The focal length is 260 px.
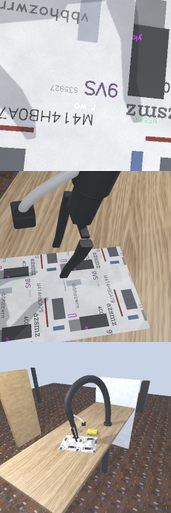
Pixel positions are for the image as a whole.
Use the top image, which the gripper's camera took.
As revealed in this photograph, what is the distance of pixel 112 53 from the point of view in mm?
182

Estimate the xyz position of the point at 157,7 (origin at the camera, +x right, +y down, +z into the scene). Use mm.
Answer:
(51, -55, 188)

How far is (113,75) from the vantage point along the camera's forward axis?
0.181m

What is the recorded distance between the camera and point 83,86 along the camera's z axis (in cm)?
17.9

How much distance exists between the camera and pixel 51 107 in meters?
0.176

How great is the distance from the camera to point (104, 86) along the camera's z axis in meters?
0.180

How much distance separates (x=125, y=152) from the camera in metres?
0.177

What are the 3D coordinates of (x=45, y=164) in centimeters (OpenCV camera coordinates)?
(-2.6, 5.1, 17.3)

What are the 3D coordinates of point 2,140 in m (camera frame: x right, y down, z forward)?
(-0.052, 0.035, 0.172)

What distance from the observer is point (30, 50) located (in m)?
0.178

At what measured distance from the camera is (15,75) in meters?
0.176

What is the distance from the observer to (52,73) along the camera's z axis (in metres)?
0.178
